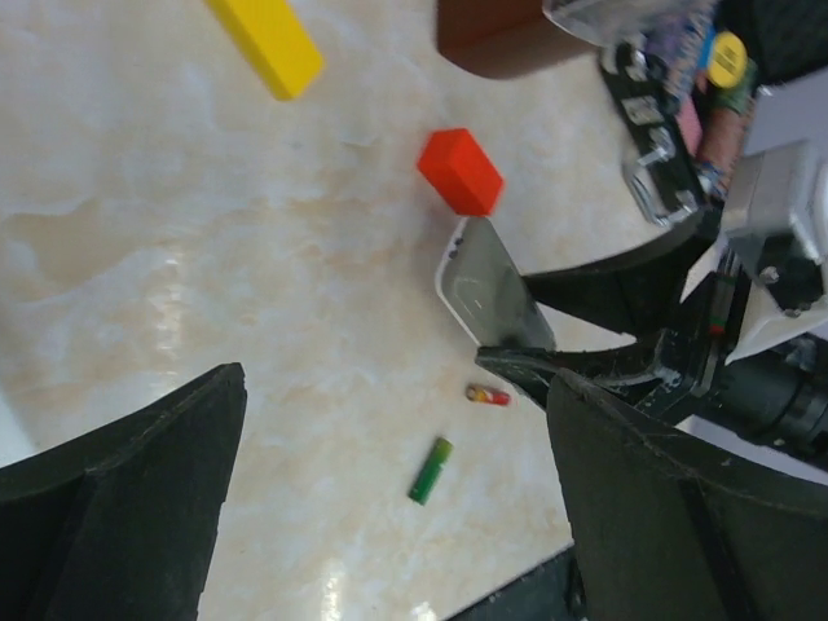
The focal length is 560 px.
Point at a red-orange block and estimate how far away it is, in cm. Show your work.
Location: (459, 171)
Edge pixels: (432, 135), (492, 210)
Apparent span = sqrt((492 - 432)**2 + (210 - 135)**2) = 96 px
Real span ~ 5.6 cm
Depth = focal length * real span / apparent span = 560 * 5.6 / 96 = 32.7 cm
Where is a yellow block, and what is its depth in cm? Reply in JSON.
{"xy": [280, 64], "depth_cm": 23.4}
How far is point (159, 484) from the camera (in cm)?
9.6
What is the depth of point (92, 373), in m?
0.21
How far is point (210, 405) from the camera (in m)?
0.12
